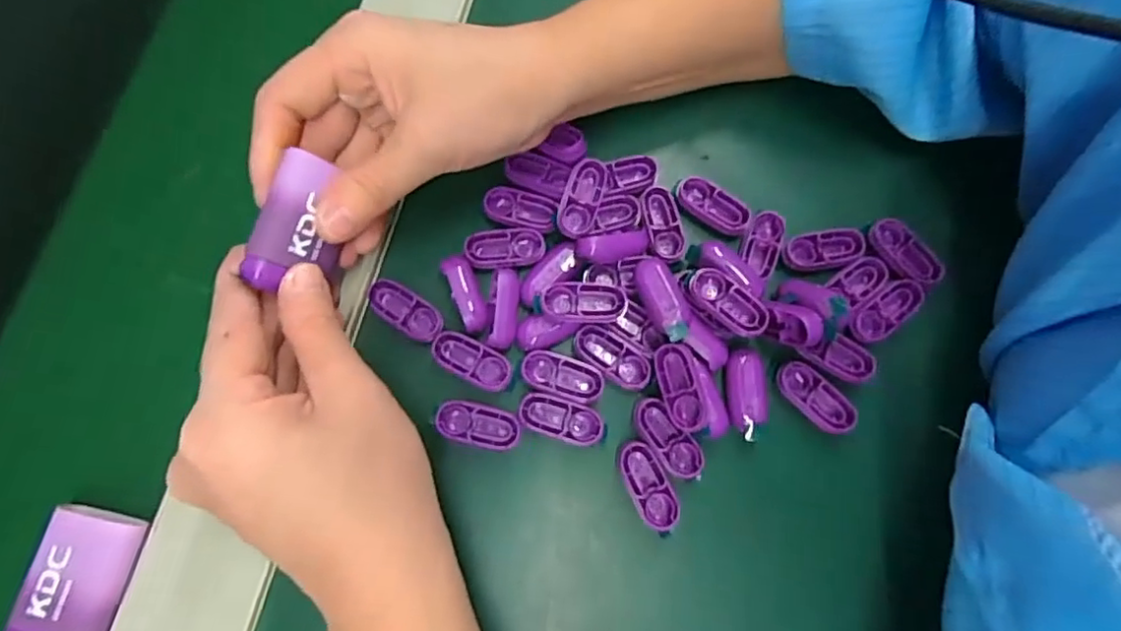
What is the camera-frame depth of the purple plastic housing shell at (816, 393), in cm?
25.8
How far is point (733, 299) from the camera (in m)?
0.252
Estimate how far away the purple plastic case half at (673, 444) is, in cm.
24.8
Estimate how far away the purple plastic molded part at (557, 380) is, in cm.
26.0
